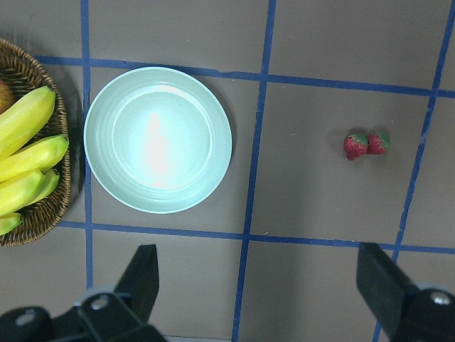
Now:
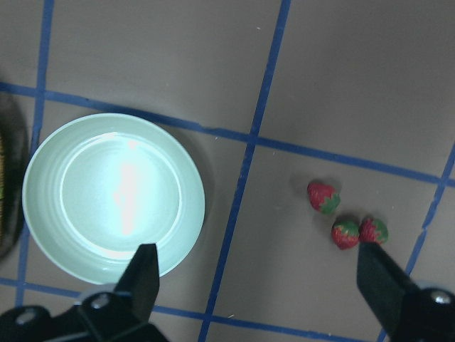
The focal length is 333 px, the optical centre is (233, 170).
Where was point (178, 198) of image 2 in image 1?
[208, 135]
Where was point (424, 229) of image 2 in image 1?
[422, 137]
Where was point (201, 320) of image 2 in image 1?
[241, 240]
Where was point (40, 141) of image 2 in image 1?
[91, 100]
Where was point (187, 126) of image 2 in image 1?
[208, 73]
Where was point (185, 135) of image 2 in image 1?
[208, 80]
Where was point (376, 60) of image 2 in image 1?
out of view
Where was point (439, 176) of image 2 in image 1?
[430, 89]
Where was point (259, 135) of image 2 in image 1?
[269, 73]
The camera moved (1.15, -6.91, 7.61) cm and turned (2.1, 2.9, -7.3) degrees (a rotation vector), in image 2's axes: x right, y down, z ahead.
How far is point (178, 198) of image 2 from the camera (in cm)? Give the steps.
Match in image 1: (208, 135)
Lens distortion: small
Corrected for the turn = (208, 135) rotated by (-2.1, -2.9, 7.3) degrees = (195, 143)
Shift in y = 143 − 198 = -55 px
Pixels from centre = 143 − 170 = -27 px
Depth = (focal length × move down − pixels from centre × move ahead) / shift = (333 × (-6.91) − (-27) × 7.61) / (-55) = (-2301.03 − (-205.47)) / (-55) = -2095.56 / (-55) = 38.1 cm
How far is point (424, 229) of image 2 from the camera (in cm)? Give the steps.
Match in image 1: (422, 137)
Lens distortion: small
Corrected for the turn = (422, 137) rotated by (-2.1, -2.9, 7.3) degrees = (402, 172)
Shift in y = 172 − 229 = -57 px
Pixels from centre = 172 − 170 = 2 px
Depth = (focal length × move down − pixels from centre × move ahead) / shift = (333 × (-6.91) − 2 × 7.61) / (-57) = (-2301.03 − 15.22) / (-57) = -2316.25 / (-57) = 40.6 cm
